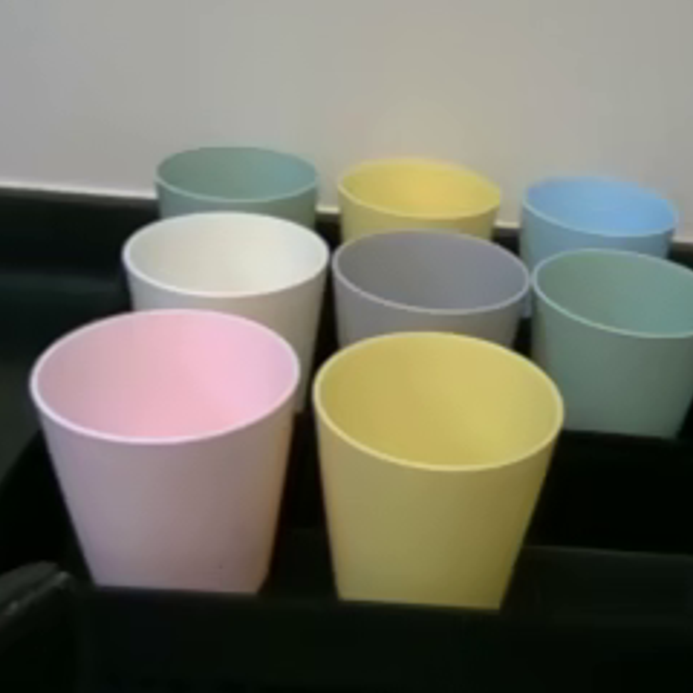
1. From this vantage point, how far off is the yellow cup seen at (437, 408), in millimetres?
320 mm
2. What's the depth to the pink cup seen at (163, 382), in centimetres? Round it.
31 cm
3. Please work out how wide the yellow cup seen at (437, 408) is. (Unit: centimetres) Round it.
6 cm
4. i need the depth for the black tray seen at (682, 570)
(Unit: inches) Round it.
14 in
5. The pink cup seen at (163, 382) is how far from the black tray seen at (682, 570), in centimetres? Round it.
20 cm
